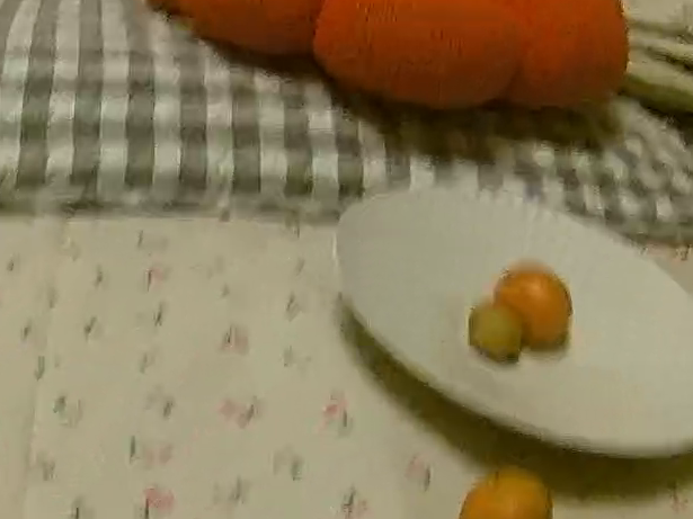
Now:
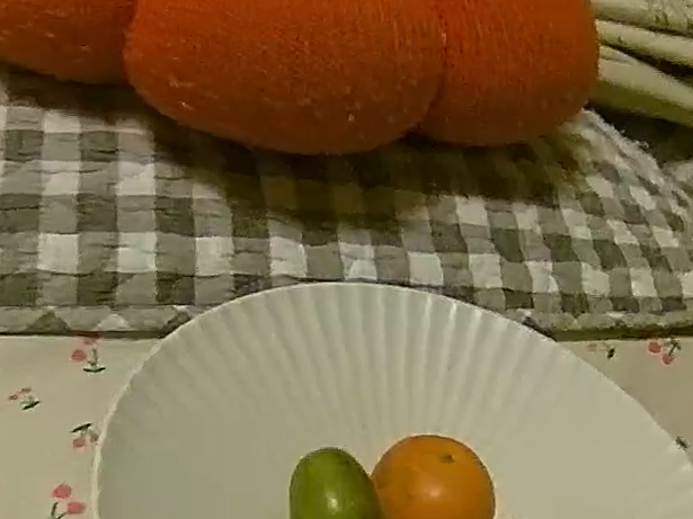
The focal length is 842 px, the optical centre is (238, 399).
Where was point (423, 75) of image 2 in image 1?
[509, 57]
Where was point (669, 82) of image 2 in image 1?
[689, 78]
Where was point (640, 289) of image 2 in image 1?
[662, 213]
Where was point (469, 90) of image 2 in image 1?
[539, 69]
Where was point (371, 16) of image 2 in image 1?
[476, 17]
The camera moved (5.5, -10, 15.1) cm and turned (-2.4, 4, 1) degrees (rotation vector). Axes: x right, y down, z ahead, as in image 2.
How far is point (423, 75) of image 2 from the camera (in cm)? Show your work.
Same point in image 1: (509, 57)
Lens distortion: too large to triangulate
Estimated depth ≈ 31.7 cm
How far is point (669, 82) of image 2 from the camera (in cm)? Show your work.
Same point in image 1: (689, 78)
Lens distortion: too large to triangulate
Estimated depth ≈ 49.9 cm
